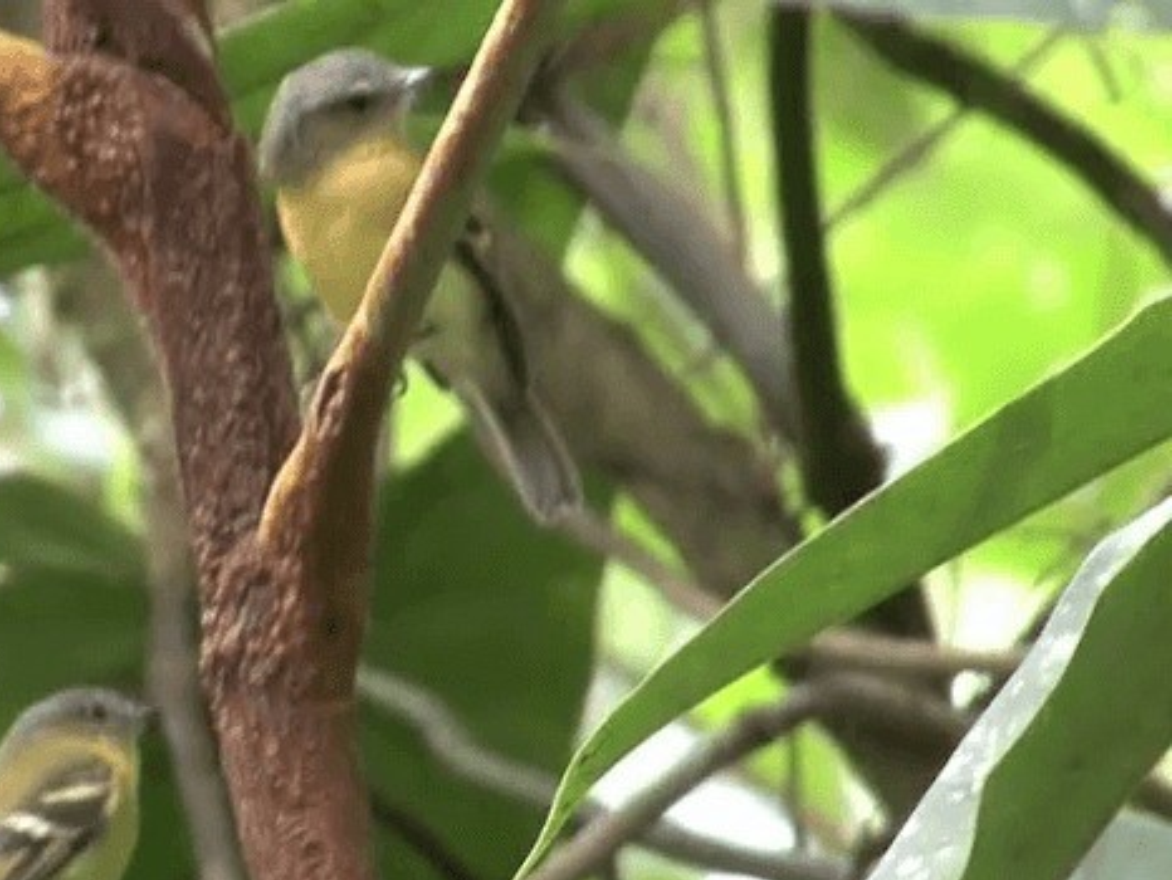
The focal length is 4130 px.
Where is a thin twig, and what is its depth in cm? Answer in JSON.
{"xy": [541, 788], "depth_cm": 98.6}
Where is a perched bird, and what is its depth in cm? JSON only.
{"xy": [355, 222], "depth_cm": 95.2}
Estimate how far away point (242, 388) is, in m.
0.598
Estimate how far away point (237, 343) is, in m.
0.598
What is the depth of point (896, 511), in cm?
58.1
